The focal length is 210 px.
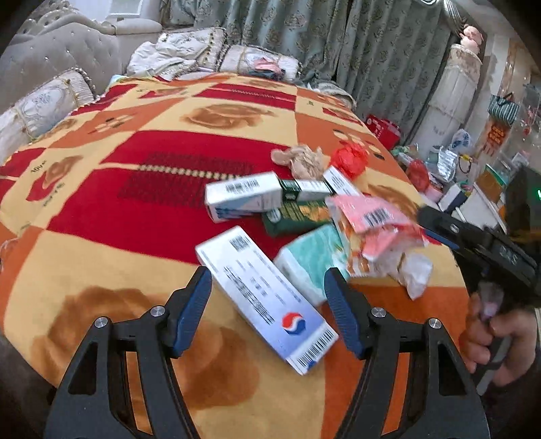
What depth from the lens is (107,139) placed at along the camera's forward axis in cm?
29.6

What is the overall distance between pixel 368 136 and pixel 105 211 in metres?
0.68

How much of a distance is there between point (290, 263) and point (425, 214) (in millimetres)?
124

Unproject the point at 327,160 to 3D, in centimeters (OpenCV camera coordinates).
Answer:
(10.9, -11.0, 35.8)

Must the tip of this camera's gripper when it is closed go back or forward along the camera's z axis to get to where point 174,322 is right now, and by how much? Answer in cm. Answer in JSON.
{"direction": "back", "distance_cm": 6.1}

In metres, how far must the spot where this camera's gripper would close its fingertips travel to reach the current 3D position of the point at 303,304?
0.03

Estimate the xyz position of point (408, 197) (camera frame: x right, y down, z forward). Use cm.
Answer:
(28.8, -4.8, 35.5)

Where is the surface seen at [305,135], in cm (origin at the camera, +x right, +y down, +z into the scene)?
(8.2, -18.6, 42.2)

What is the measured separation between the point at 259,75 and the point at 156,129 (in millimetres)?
1149

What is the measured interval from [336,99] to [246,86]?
1.710 ft

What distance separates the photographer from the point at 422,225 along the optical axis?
14.0 cm

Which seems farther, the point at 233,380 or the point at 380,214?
the point at 380,214

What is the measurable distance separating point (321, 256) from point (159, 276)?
0.463ft

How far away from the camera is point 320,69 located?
1.49 m

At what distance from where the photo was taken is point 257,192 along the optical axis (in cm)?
19.5

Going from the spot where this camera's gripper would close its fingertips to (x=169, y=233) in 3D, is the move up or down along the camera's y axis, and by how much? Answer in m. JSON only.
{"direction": "up", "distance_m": 0.023}

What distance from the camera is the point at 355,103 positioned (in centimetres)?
118.2

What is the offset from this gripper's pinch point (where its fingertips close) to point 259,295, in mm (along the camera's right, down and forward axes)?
(-6, 18, 11)

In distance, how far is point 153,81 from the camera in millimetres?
721

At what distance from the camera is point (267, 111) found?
1.607 feet

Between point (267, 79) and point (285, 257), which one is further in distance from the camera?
point (267, 79)

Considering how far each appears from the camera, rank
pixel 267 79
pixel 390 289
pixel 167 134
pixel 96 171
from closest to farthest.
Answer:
pixel 390 289
pixel 96 171
pixel 167 134
pixel 267 79

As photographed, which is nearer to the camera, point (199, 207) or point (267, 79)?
point (199, 207)

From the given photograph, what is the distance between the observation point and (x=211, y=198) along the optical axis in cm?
19.1

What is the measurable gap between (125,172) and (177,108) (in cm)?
28.1

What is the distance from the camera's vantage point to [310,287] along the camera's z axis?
0.15 m

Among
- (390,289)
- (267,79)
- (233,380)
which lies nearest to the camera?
(233,380)
